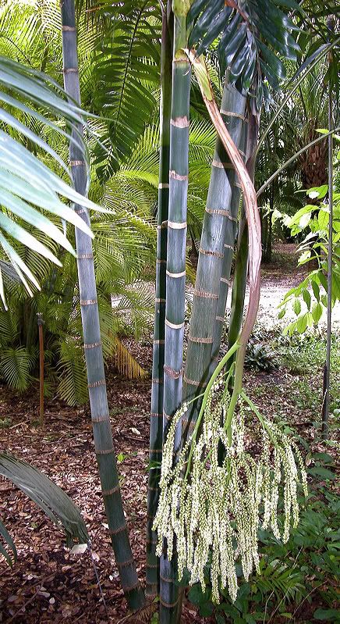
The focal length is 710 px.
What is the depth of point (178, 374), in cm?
254.4
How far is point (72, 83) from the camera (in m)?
2.570
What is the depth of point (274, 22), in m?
2.068
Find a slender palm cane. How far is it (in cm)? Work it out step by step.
Position in the image: (174, 267)
Opposite edges: (164, 623), (183, 5)
Size in pixels = sqrt((183 - 164)^2 + (623 - 5)^2) = 618 px
Actual size ≈ 210.0 cm
Depth = focal length * actual size / size in pixels = 710 * 210.0 / 618 = 241.3 cm
